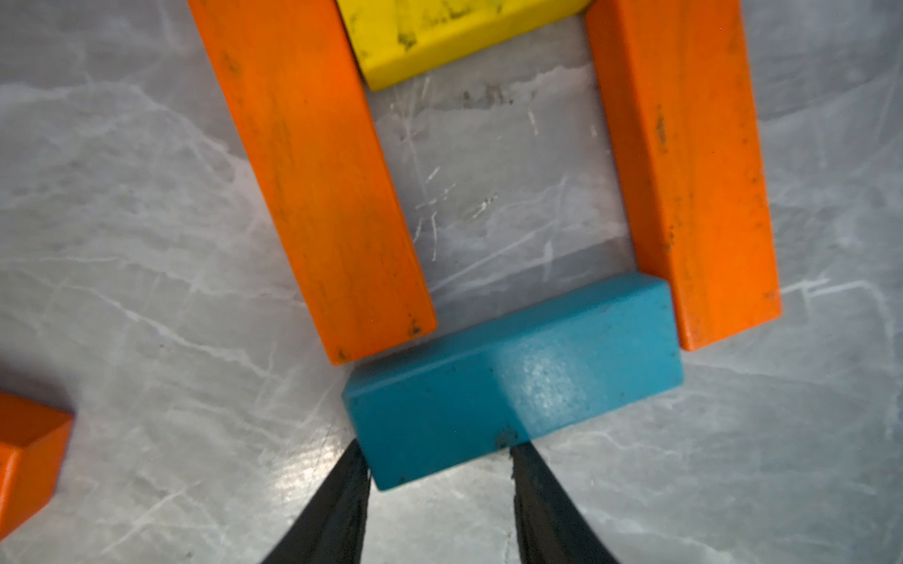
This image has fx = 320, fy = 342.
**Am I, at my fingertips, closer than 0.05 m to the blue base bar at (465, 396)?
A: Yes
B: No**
A

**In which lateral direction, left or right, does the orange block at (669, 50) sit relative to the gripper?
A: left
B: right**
B

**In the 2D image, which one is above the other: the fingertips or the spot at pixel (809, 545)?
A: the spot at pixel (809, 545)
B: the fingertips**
B

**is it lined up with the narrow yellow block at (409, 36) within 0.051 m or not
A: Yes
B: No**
B

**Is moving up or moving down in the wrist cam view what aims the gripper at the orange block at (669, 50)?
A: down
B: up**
B

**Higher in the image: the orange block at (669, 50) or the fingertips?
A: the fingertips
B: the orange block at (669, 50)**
B

